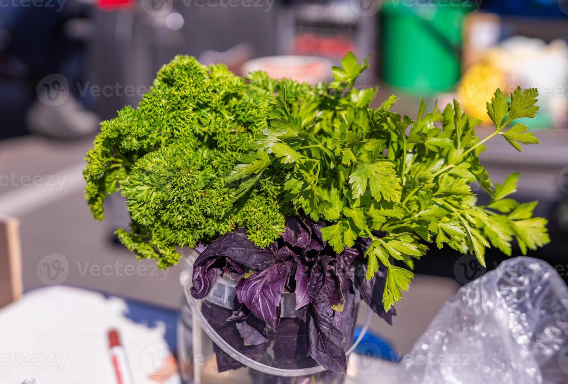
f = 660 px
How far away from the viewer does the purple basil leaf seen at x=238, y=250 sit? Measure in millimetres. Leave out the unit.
533
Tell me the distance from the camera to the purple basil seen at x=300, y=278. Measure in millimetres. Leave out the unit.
531
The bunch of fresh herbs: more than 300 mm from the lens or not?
yep
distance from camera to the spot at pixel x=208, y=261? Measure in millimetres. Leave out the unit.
543
